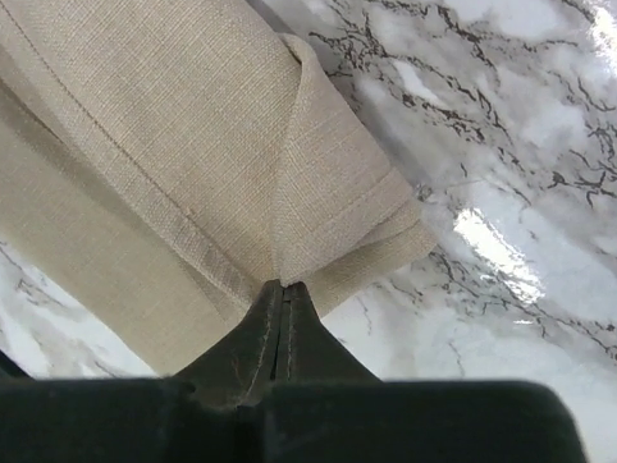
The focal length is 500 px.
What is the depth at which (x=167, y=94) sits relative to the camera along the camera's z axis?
15.6 centimetres

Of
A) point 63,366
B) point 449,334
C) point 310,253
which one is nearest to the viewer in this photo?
point 310,253

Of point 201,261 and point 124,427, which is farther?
point 201,261

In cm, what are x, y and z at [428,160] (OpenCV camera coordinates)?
(4.1, -2.4, 17.2)

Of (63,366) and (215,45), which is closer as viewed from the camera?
(215,45)

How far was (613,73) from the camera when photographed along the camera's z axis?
143mm

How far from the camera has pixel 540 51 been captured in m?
0.146

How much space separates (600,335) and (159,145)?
168 millimetres

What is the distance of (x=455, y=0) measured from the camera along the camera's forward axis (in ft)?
0.482

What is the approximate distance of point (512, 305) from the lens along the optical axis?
18.8 cm

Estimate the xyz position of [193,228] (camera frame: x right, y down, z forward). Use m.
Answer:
(-0.036, -0.001, 0.158)

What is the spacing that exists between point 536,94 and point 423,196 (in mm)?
49

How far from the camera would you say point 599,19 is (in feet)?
0.452

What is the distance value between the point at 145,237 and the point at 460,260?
131 millimetres

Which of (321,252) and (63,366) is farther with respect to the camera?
(63,366)

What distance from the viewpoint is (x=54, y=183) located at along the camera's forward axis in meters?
0.221

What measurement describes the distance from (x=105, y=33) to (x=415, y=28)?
9.7 cm

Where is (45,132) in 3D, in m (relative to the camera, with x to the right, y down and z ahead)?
(-0.108, -0.041, 0.205)

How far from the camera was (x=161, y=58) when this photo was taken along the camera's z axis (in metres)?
0.155

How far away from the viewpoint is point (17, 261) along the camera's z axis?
269mm

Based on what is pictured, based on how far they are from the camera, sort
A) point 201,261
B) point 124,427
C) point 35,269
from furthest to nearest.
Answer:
point 35,269 → point 201,261 → point 124,427

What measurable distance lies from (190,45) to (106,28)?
0.090 feet

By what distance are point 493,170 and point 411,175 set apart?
1.07 inches
